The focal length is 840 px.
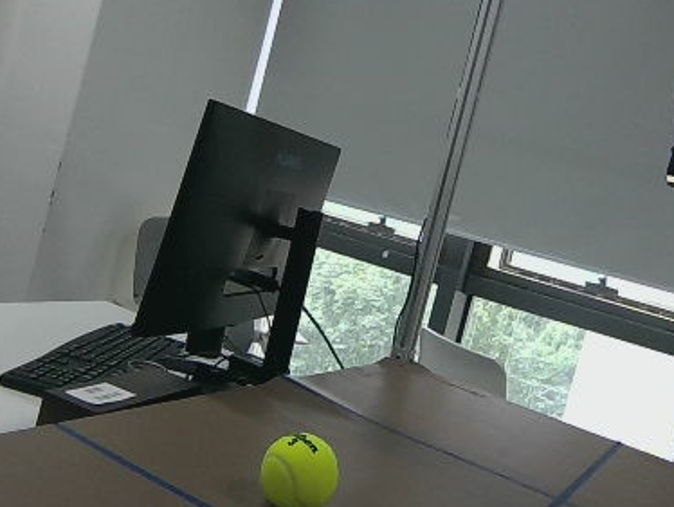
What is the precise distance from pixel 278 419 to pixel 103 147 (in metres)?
1.67

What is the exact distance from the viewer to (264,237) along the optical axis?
131.5cm

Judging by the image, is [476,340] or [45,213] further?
[476,340]

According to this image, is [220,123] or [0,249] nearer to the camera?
[220,123]

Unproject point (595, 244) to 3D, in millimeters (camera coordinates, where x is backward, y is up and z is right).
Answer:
(-2567, 28, 796)

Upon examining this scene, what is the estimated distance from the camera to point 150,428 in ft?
2.82

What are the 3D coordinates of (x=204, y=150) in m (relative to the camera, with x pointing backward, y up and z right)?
(-1.071, 0.132, -0.170)

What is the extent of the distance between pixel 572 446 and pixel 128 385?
629 mm

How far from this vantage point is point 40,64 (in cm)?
237.5

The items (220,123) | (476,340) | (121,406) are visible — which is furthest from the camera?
(476,340)

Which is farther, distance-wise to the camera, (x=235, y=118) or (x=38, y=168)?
(x=38, y=168)

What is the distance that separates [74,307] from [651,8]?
1.88 meters

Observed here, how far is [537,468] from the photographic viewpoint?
1.07 metres

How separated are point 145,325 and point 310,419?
243mm

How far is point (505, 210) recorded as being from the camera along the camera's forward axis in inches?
105.36

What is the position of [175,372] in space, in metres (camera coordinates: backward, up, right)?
(-1.305, -0.182, -0.247)

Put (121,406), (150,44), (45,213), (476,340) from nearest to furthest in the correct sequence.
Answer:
(121,406) < (45,213) < (150,44) < (476,340)

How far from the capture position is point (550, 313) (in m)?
2.82

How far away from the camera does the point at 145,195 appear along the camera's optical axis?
267.1cm

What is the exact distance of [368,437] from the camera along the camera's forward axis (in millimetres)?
1019

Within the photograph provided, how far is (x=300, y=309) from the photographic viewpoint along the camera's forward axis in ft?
4.23

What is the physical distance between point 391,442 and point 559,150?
1796 millimetres

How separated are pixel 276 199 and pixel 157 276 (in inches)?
12.07
